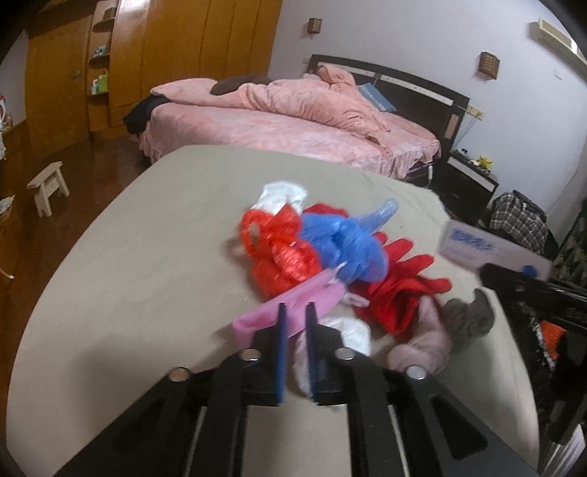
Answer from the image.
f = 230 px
Camera distance of the blue bag seen at (x=344, y=245) in centimetres? -> 19.9 cm
the depth at the spot at pixel (x=298, y=302) in centimetres? -> 14.5 cm
I need to know: is the white bag seen at (x=280, y=196) over 35 cm from the camera? -> no
Please determine whether the spot at pixel (x=360, y=375) is closer to the camera than the pink sock seen at (x=424, y=348). -> yes
What's the depth of the grey sock seen at (x=469, y=317) in this frame in centimetres? -> 14.4 cm
Identify whichever of the red bag seen at (x=280, y=249) and the pink face mask seen at (x=295, y=299) lies farther from the camera. -> the red bag
